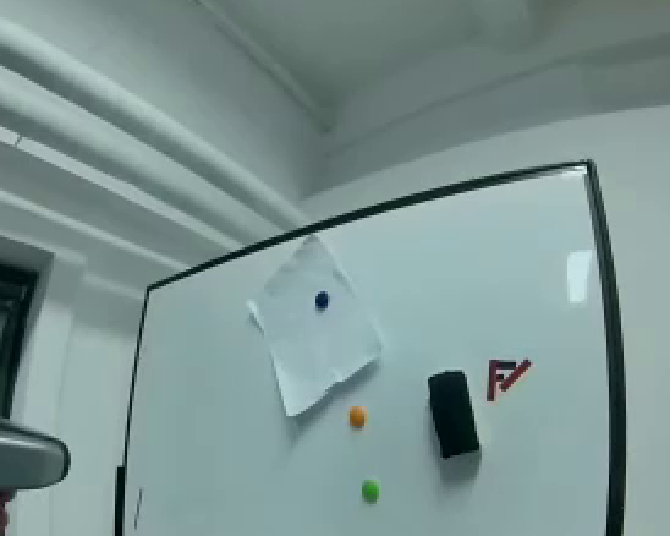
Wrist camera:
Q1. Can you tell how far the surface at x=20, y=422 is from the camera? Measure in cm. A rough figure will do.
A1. 86 cm.

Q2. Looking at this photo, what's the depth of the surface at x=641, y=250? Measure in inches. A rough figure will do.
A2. 40 in.

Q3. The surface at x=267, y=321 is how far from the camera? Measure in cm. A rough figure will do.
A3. 75 cm.

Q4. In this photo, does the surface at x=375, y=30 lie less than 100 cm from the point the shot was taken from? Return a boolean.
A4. False

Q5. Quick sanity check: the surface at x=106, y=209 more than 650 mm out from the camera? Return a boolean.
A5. True

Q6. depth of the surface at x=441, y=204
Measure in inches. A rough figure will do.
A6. 25 in.

